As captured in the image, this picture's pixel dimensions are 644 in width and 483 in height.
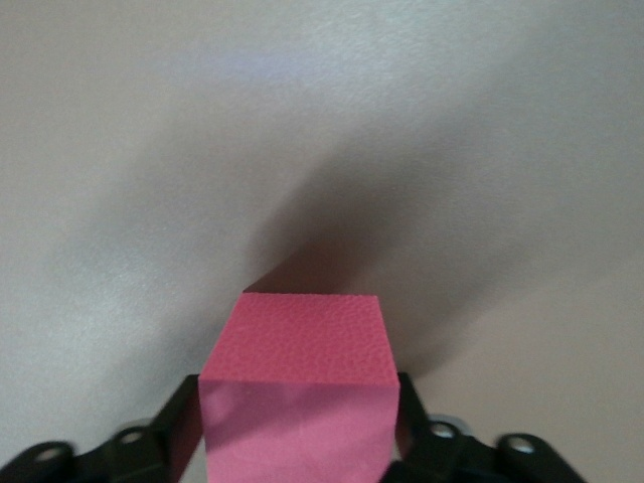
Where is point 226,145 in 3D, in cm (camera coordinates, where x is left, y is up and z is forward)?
(3.8, 3.8, 15.1)

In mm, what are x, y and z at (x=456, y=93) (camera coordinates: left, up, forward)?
(-49, 55, 143)

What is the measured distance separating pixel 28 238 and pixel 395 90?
16.4 cm

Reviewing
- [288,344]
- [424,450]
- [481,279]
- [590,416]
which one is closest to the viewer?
[424,450]

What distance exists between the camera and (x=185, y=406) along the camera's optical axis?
0.131 m

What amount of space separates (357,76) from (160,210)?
3.72 inches

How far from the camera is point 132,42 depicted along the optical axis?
14.0 centimetres

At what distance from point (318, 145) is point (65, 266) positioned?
0.122 meters

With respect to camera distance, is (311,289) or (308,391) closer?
(308,391)

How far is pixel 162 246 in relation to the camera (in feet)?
0.541

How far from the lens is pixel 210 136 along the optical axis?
150 millimetres

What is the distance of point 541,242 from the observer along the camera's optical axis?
0.161 metres

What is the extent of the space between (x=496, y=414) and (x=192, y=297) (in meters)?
0.155

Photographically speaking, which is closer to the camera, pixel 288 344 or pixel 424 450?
pixel 424 450

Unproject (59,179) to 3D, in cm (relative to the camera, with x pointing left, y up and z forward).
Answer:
(10.7, 2.6, 15.7)

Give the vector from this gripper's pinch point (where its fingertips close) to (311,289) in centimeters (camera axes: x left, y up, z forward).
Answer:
(-0.5, 4.0, 0.7)

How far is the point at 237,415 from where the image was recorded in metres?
0.118

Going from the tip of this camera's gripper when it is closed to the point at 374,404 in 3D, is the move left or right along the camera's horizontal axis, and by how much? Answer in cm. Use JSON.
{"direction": "right", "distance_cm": 2.6}

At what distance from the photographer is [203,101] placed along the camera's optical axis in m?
0.146

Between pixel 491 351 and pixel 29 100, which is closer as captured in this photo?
pixel 29 100

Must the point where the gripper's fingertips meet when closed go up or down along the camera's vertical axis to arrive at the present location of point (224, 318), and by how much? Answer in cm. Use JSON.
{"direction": "up", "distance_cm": 2.6}

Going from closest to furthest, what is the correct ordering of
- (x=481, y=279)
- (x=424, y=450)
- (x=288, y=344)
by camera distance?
(x=424, y=450)
(x=288, y=344)
(x=481, y=279)

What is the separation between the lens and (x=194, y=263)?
0.167m

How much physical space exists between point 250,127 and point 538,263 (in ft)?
0.431

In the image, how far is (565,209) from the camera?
0.156 meters

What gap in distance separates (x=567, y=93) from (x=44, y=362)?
0.254 meters

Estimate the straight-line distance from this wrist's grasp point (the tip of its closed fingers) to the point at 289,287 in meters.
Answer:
0.041
